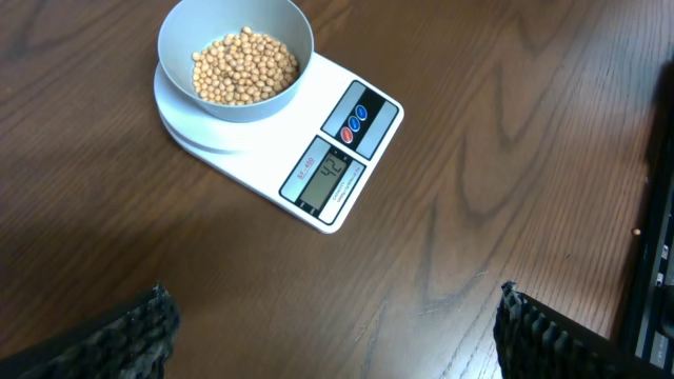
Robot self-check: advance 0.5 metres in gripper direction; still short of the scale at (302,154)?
Nope
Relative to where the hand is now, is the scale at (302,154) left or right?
Left
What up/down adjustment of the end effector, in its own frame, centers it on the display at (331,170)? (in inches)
2 inches down
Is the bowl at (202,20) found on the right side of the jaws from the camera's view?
Nope
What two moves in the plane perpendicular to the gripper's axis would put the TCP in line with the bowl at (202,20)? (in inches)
5 inches left, 3 inches up
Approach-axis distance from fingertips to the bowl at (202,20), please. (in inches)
~10 inches
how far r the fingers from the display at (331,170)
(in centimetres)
~22 centimetres
